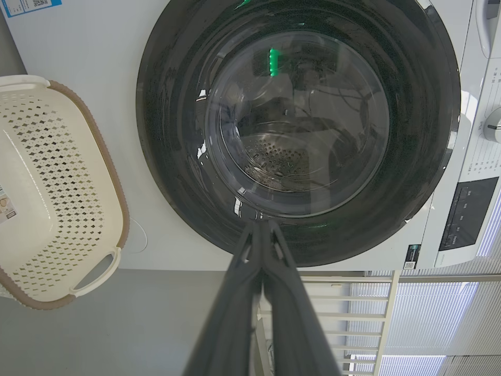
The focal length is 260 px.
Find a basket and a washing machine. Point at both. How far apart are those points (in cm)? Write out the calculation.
Basket: pixel (31, 209), depth ≈ 42.4 cm
Washing machine: pixel (302, 114), depth ≈ 42.1 cm
Difference across the image ≈ 49.0 cm
Depth difference = 42.4 - 42.1 = 0.3 cm
Total distance = √(difference across the image² + depth difference²) = √(49.0² + 0.3²) = 49.0 cm
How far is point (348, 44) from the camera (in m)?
0.350
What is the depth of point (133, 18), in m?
0.352
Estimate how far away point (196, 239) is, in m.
0.527
